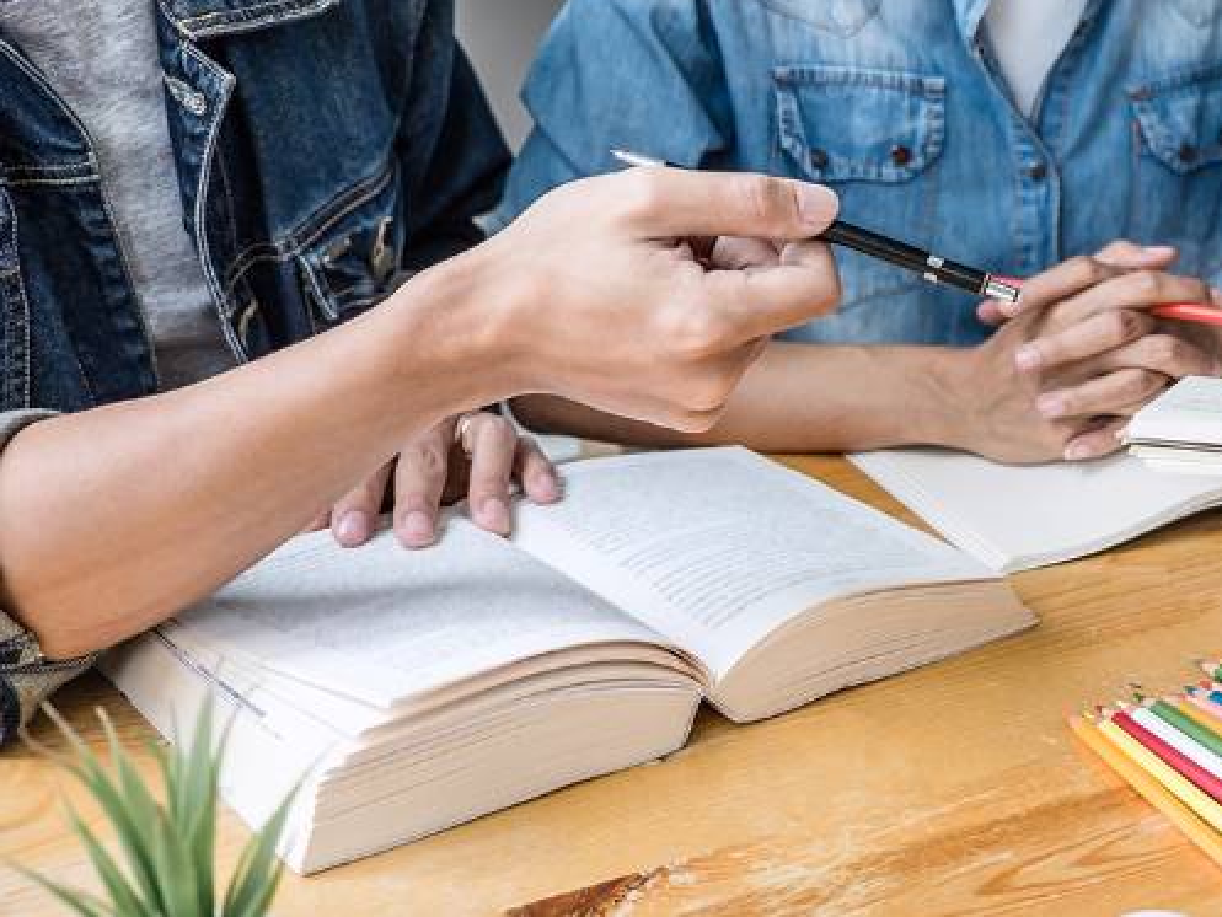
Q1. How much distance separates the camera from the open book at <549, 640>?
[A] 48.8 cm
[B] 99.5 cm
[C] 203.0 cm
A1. [B]

